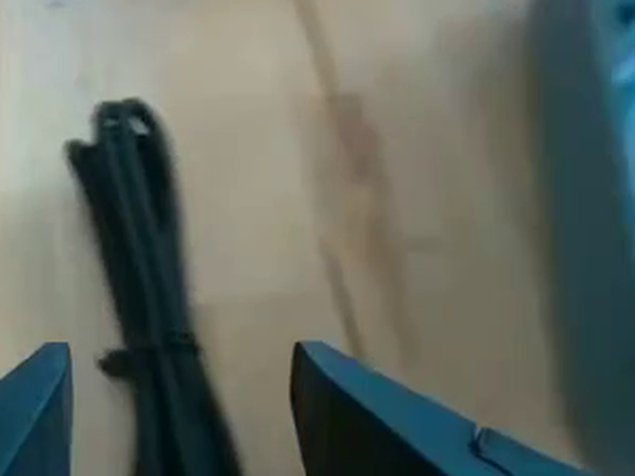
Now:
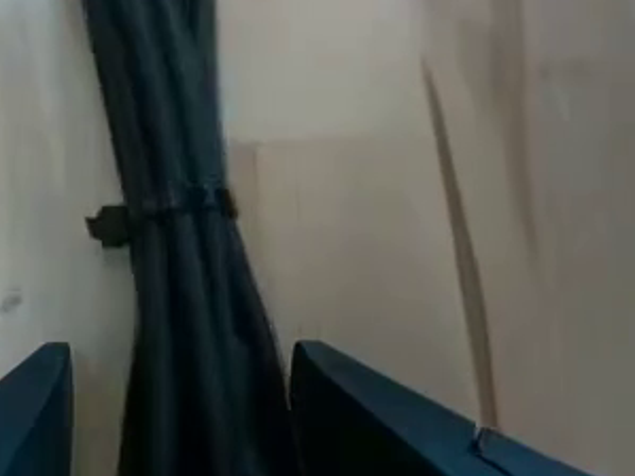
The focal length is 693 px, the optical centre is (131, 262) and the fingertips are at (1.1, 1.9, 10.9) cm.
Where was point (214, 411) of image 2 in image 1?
out of view
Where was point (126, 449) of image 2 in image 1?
out of view
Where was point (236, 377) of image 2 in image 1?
[205, 454]
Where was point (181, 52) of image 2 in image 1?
[156, 241]
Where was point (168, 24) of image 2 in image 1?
[147, 222]
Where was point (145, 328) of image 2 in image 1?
[136, 433]
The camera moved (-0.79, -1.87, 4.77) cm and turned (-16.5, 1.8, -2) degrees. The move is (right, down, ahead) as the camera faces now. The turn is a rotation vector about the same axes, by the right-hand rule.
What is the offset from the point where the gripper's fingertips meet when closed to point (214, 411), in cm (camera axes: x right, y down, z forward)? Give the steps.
Same point in image 1: out of view, so can't triangulate
Estimated depth ≈ 10.4 cm
Right of the camera = (x − centre x) × depth / focal length = (214 − 131) × 10.4 / 693 = 1.2 cm
Down from the camera = (y − centre y) × depth / focal length = (411 − 262) × 10.4 / 693 = 2.2 cm
From the fingertips = (right, down, depth) − fingertips = (1.2, 2.2, 10.4) − (1.1, 1.9, 10.9) = (0.1, 0.3, -0.5) cm
Between the fingers? yes
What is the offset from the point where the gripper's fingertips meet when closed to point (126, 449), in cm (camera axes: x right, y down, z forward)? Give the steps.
Same point in image 1: out of view, so can't triangulate
Estimated depth ≈ 11.0 cm
Right of the camera = (x − centre x) × depth / focal length = (126 − 131) × 11.0 / 693 = -0.1 cm
Down from the camera = (y − centre y) × depth / focal length = (449 − 262) × 11.0 / 693 = 3.0 cm
From the fingertips = (right, down, depth) − fingertips = (-0.1, 3.0, 11.0) − (1.1, 1.9, 10.9) = (-1.2, 1.1, 0.1) cm
Between the fingers? maybe
